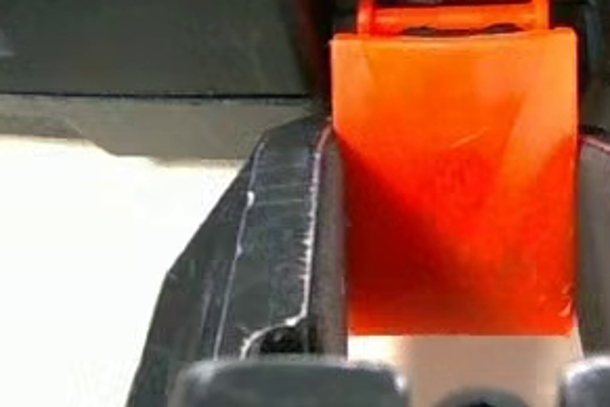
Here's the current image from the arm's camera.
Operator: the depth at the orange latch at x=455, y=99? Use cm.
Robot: around 8.8 cm
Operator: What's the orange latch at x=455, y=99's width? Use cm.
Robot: around 2.5 cm
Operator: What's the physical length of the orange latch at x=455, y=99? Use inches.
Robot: around 1.5 in
